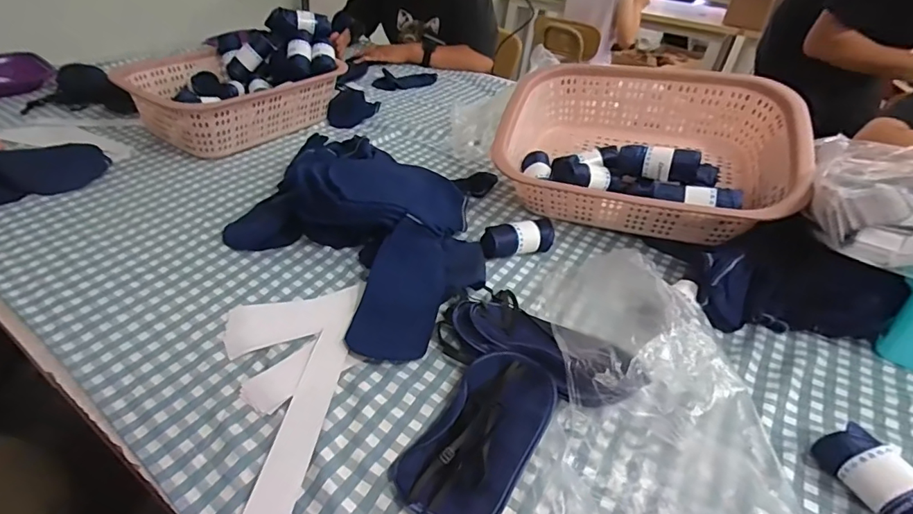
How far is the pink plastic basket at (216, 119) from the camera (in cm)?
91.2
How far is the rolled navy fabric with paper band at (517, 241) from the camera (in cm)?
64.3
